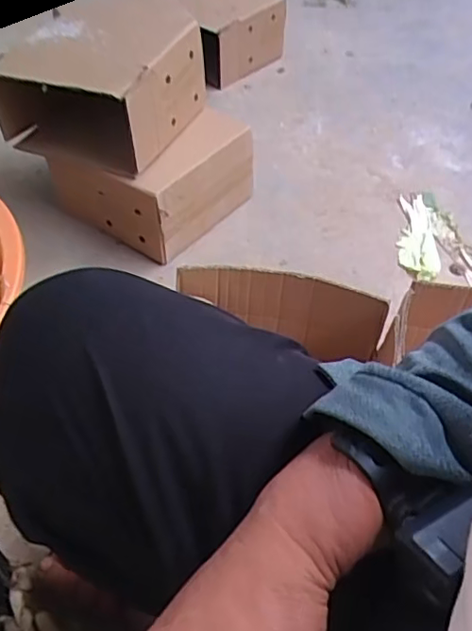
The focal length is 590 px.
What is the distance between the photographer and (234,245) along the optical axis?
1.124m

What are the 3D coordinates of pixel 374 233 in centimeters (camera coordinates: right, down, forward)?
(27.4, -16.2, 116.7)

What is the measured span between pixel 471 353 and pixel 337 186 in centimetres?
98.7

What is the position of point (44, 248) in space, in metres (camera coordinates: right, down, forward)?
(-0.378, -0.132, 1.172)

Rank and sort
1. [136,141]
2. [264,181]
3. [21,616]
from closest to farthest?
[21,616]
[136,141]
[264,181]

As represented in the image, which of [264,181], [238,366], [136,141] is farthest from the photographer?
[264,181]

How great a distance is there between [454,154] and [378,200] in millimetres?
244

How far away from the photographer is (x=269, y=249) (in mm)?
1094

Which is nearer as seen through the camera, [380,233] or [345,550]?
[345,550]

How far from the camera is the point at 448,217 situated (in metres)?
1.166

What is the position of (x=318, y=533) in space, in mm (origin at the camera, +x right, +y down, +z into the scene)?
(36, 96, 258)

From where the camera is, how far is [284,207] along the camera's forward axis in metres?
1.181

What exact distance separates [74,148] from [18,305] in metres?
0.706

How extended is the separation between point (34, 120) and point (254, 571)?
914 mm

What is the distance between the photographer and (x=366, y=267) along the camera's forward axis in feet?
3.482

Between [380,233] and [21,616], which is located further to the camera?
[380,233]

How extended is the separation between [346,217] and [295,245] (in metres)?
0.158

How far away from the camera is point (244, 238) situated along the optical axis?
1.121 m

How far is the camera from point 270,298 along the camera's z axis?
28.00 inches

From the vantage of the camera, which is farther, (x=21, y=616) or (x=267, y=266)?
(x=267, y=266)

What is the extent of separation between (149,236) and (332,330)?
43.6 centimetres

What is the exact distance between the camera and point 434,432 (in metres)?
0.272

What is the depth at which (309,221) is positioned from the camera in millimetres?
1161
